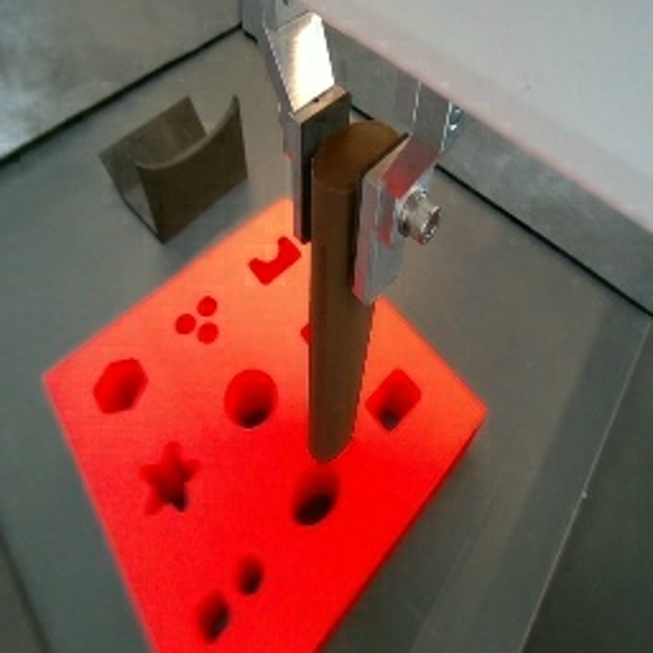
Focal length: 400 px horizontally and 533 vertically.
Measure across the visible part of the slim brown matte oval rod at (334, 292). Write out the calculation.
True size ≈ 14.9 cm
Edge pixels: (311, 451), (360, 123)
Size in the image = sqrt((360 - 311)^2 + (451 - 123)^2) = 332 px
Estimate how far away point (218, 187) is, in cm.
44.5
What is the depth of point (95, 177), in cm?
47.1
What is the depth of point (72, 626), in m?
0.26
